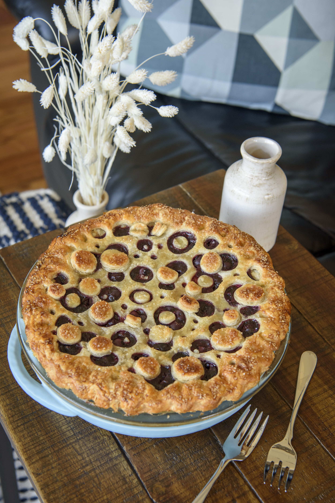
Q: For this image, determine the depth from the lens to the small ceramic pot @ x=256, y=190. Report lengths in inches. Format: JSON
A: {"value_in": 28.7}
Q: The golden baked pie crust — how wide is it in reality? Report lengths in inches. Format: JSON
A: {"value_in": 9.8}
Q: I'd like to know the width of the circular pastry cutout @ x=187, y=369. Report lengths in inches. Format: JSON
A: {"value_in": 1.1}
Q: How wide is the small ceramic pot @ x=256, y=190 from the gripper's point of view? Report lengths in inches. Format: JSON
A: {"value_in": 2.7}
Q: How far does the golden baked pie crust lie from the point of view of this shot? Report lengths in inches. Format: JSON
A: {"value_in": 23.1}
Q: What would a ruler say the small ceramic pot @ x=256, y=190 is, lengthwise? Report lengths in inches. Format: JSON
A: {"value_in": 4.5}
